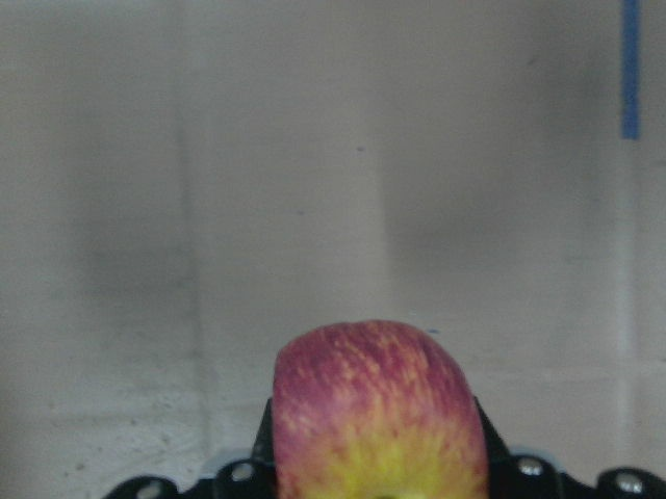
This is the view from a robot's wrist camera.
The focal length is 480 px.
(1) What's the camera's distance to point x=579, y=258?
Solution: 0.273 m
(2) What's the camera's distance to point x=526, y=132?
Solution: 0.266 m
(3) What's the camera's distance to point x=108, y=422?
Solution: 0.277 m
(4) What's the camera's distance to point x=300, y=445?
Solution: 0.123 m
(5) What's the camera's distance to point x=414, y=120?
Solution: 0.264 m
(6) What's the camera's distance to point x=443, y=434?
Solution: 0.124 m
